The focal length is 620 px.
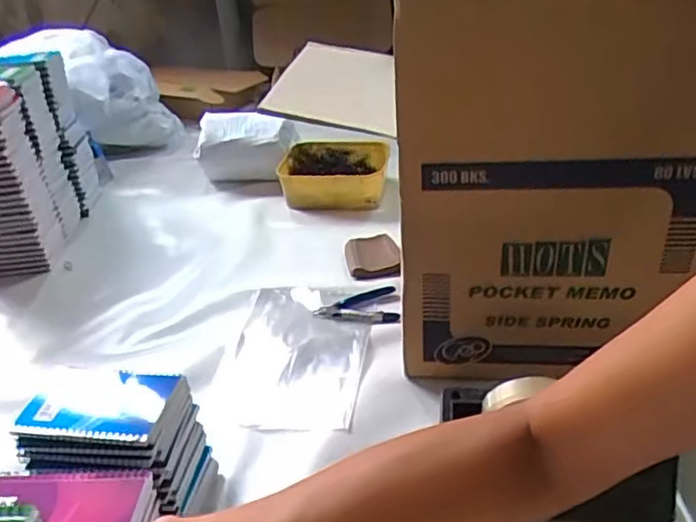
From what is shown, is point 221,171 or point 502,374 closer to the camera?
point 502,374

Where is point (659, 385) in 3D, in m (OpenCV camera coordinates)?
(0.146, 0.058, 0.289)

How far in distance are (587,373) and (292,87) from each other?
1.620 ft

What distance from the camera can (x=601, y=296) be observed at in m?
0.64

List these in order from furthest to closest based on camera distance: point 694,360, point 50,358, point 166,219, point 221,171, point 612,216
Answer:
point 221,171, point 166,219, point 50,358, point 612,216, point 694,360

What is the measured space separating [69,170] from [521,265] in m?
0.89

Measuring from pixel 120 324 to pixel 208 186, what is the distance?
466 millimetres

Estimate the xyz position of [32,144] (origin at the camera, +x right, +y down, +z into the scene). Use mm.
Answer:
(-525, -194, 1020)

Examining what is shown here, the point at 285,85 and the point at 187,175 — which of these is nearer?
the point at 285,85

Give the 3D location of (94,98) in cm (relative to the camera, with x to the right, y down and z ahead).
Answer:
(-54.9, -35.2, 133.2)

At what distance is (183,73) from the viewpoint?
5.290 ft

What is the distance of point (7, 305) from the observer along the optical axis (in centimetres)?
98.0

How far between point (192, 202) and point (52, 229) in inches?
10.51

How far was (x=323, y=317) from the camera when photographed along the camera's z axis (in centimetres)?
86.1

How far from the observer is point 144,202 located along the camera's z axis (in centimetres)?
119.1

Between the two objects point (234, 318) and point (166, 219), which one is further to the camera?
point (166, 219)

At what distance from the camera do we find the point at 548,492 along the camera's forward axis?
340mm

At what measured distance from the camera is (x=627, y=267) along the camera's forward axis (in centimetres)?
61.8

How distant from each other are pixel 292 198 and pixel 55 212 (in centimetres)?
41.4

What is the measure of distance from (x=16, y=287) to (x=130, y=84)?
22.83 inches

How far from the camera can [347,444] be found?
0.66 metres

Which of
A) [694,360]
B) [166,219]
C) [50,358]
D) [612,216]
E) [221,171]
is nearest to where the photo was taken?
[694,360]

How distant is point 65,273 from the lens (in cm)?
102.0
